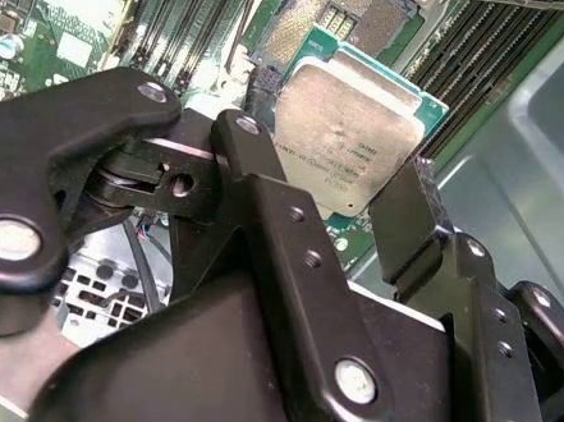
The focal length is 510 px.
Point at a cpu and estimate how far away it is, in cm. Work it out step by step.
Position in the image: (352, 142)
Edges: (278, 89), (400, 166)
Span in pixels = sqrt((400 - 278)**2 + (166 - 89)**2) = 144 px
Actual span ~ 4.4 cm
Depth = focal length * actual span / span in pixels = 510 * 4.4 / 144 = 15.6 cm
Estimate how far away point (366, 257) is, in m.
0.305
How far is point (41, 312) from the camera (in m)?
0.066
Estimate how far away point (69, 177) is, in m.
0.084
